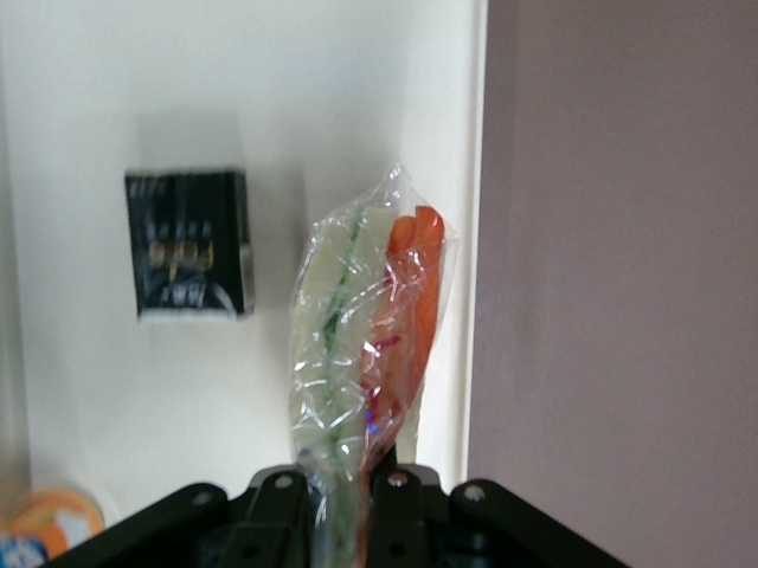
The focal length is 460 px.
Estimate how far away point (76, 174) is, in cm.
24.0
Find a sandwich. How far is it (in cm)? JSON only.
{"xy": [361, 337], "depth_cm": 13.4}
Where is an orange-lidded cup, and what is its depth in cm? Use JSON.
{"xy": [47, 525], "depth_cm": 23.5}
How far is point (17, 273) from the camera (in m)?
0.247
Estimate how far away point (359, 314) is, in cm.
13.6
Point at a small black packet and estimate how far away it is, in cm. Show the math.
Pixel: (191, 245)
Edge pixels: (187, 171), (191, 312)
Size in pixels = √((191 − 187)² + (312 − 171)²) = 141 px
Physical size ≈ 6.7 cm
Distance = focal length × physical size ÷ size in pixels = 460 × 6.7 ÷ 141 = 21.9 cm
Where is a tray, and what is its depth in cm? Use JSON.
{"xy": [143, 155], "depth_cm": 23.9}
